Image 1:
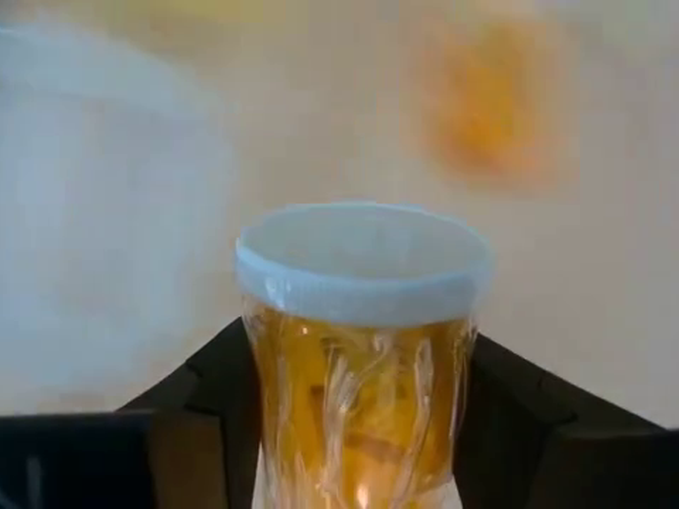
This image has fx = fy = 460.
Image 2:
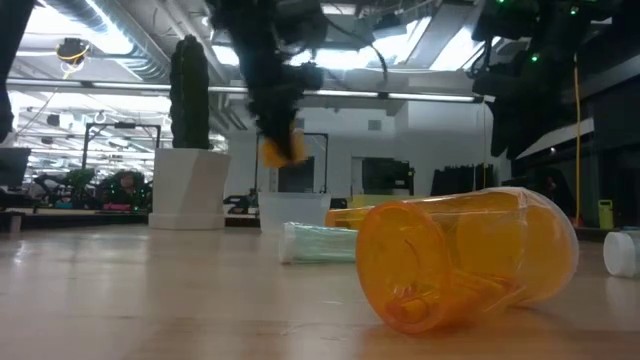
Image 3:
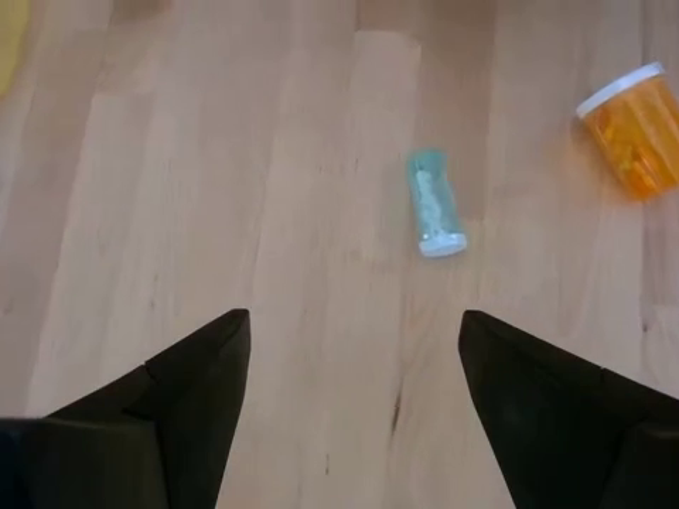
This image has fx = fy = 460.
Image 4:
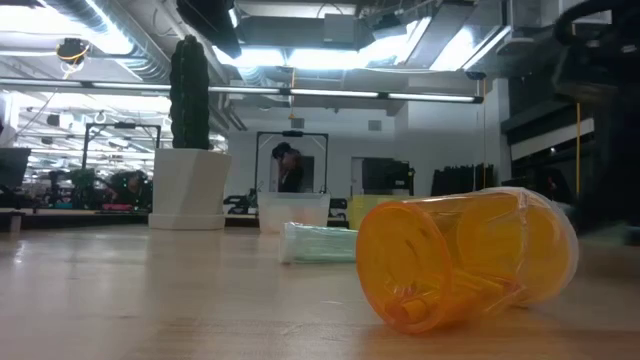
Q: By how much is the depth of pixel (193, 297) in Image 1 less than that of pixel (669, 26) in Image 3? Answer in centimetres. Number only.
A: 9.2
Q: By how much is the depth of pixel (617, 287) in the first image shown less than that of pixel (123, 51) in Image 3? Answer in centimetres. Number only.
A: 13.7
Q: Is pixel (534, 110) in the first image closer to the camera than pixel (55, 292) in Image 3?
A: yes
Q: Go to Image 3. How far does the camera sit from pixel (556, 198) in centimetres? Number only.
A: 29.5
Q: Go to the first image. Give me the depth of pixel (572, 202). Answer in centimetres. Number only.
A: 20.0
